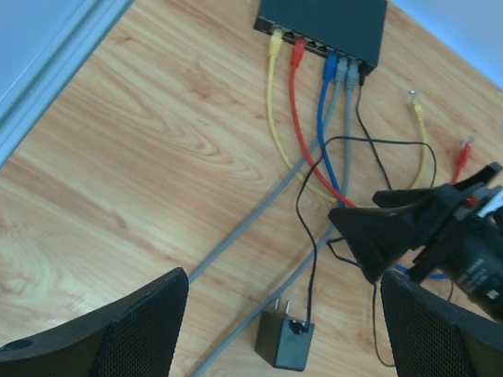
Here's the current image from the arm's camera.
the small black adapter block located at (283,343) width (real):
4.3 centimeters.
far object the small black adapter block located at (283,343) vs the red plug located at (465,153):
The red plug.
